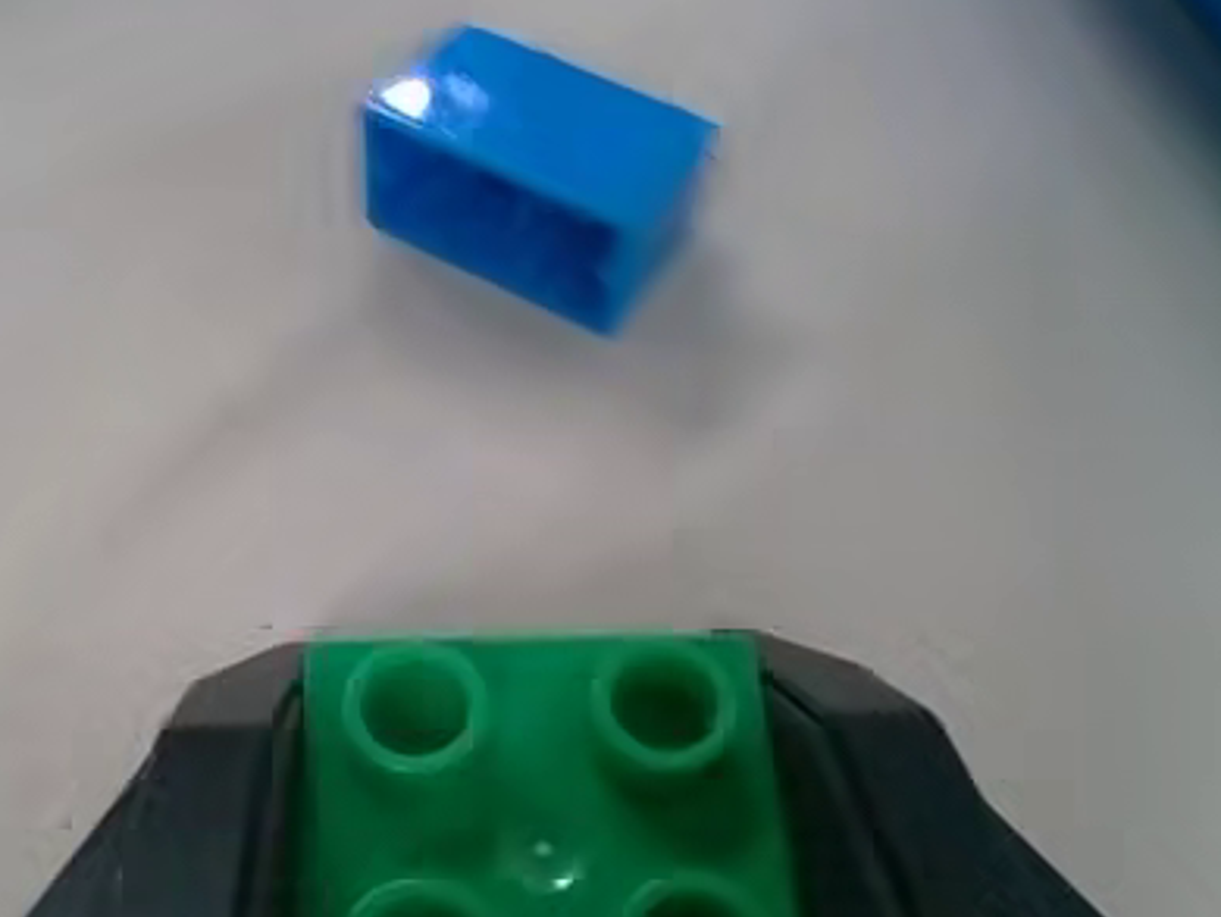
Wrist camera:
**Question:** The small blue block at x=518, y=164: how wide?
**Answer:** 2cm

**Question:** How long is the small blue block at x=518, y=164 at its longest point?
**Answer:** 4cm

